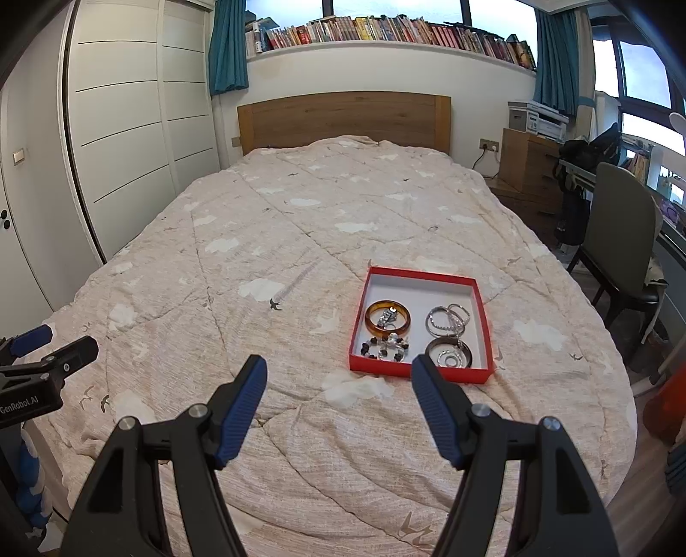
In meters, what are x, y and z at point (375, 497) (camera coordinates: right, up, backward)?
(0.037, -0.216, -0.207)

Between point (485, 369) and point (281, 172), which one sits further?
point (281, 172)

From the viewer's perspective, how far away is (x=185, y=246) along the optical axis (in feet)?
2.23

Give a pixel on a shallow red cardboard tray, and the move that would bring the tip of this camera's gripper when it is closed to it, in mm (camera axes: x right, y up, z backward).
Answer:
[485, 326], offset (226, -22, -236)

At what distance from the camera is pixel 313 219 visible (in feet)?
2.50

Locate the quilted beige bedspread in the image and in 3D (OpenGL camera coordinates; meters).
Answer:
(300,240), at (-0.099, 0.121, -0.651)

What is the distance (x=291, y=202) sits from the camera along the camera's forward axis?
88.3 cm

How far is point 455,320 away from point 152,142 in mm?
1698

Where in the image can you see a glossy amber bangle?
(388, 316)

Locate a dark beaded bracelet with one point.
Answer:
(384, 347)

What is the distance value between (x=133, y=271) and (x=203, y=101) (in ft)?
5.67

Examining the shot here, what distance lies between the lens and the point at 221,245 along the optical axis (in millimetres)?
654

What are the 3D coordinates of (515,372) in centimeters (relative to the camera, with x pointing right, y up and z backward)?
(26.0, -12.4, -31.3)

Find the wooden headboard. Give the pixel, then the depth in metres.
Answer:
(343, 116), 1.554 metres

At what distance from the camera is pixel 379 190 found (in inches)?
38.02

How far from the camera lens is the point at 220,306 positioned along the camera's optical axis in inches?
18.33

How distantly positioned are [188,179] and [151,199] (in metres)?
0.41

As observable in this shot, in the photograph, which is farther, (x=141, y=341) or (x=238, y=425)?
(x=141, y=341)

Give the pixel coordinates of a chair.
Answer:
[622,240]

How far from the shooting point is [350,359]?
341mm

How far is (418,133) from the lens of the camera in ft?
5.10

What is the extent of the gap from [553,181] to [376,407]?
1.91 m

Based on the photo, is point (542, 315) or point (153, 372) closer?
point (153, 372)
